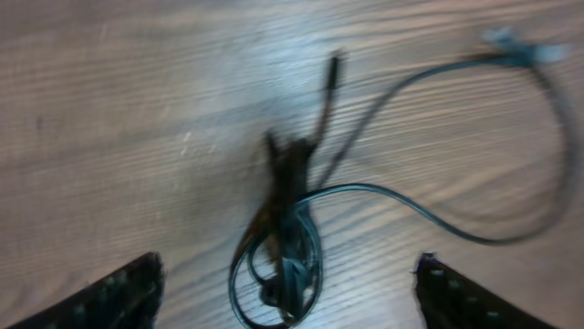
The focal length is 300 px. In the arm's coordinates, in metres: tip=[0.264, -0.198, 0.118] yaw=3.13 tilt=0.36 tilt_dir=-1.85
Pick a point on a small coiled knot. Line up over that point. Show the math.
Small coiled knot: pixel (291, 228)
Spot straight below the gripper: (274, 191)
Gap right in the picture ≈ 0.011 m
Gap up in the picture ≈ -0.025 m
Picture right, in the arm's axes = (cos(yaw), sin(yaw)) = (cos(3.13), sin(3.13)) = (-1.000, 0.012)
Picture up, in the arm's axes = (-sin(yaw), cos(yaw)) = (-0.012, -1.000)
Move = gap right · picture right + gap up · picture up = 0.011 · (-1.000, 0.012) + (-0.025) · (-0.012, -1.000) = (-0.011, 0.025) m
New position = tip + move = (0.264, -0.198) + (-0.011, 0.025) = (0.253, -0.173) m
Distance to move = √((-0.011)² + 0.025²) = 0.027 m
Lined up to begin with (within 0.02 m)? 0.027 ≥ 0.02, so no
